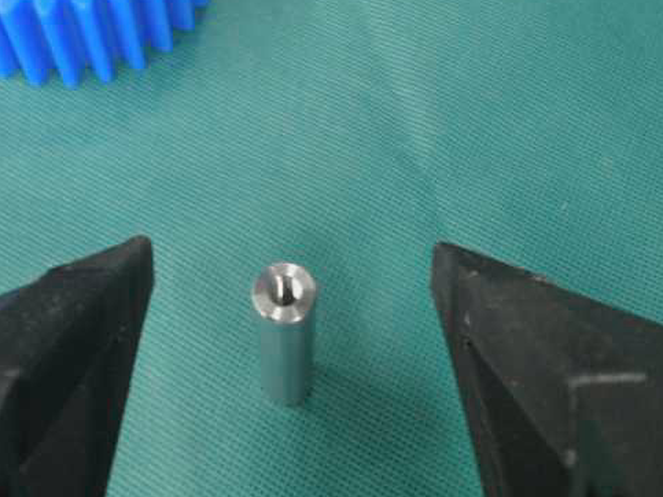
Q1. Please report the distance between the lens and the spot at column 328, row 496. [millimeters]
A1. Roughly 187 mm from the viewpoint.

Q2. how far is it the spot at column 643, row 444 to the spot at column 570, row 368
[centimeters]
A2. That's roughly 1.7 cm.

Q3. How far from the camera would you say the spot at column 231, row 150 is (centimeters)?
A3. 22.9 cm or so.

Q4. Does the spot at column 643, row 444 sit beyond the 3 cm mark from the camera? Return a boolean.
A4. true

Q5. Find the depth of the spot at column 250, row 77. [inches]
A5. The spot at column 250, row 77 sits about 9.4 in away.

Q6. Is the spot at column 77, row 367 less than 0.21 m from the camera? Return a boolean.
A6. true

